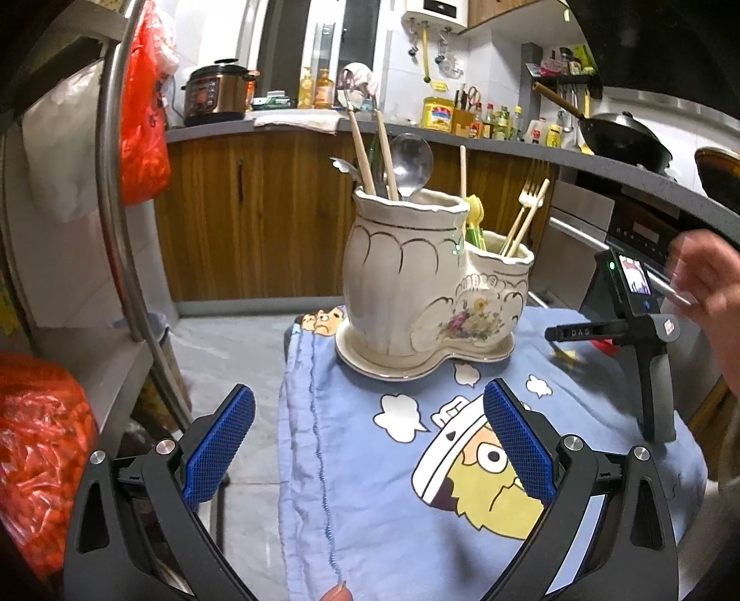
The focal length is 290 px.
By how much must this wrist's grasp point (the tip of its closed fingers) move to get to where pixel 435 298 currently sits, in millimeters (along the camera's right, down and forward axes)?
(44, -40, 60)

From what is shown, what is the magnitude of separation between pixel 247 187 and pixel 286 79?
2.941 ft

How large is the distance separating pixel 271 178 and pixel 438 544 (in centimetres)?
102.4

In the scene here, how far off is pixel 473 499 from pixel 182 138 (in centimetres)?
113.4

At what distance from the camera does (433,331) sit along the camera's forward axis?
0.689 feet

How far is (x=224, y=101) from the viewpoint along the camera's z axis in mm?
764

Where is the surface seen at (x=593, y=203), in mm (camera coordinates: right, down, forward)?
(505, -233, 471)

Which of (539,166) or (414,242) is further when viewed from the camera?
(539,166)

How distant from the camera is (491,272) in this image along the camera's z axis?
21.2 cm

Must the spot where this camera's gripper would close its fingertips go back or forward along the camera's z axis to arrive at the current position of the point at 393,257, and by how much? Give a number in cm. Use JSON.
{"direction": "forward", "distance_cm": 4.7}

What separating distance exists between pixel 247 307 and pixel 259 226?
1.179ft

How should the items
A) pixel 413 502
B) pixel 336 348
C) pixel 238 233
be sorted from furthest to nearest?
pixel 238 233 > pixel 336 348 > pixel 413 502

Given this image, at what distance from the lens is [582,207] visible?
0.51m

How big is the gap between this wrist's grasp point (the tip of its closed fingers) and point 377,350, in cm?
9.5

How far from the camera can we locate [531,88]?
993 mm

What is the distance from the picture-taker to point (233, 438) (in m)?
0.09

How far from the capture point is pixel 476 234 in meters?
0.26

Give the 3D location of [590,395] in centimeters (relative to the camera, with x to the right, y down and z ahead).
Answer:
(23.7, 9.8, 22.9)

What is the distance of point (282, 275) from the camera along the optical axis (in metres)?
1.08

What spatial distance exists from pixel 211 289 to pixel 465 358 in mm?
1094

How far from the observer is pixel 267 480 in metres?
0.60

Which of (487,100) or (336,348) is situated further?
(487,100)

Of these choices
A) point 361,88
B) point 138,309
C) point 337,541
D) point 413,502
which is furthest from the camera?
point 361,88

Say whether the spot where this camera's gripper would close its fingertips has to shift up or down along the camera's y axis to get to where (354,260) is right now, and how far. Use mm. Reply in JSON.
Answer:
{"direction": "up", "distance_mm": 66}

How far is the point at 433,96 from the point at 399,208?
58.29 inches

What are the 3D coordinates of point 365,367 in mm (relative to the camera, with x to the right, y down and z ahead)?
(-4, 50, 226)
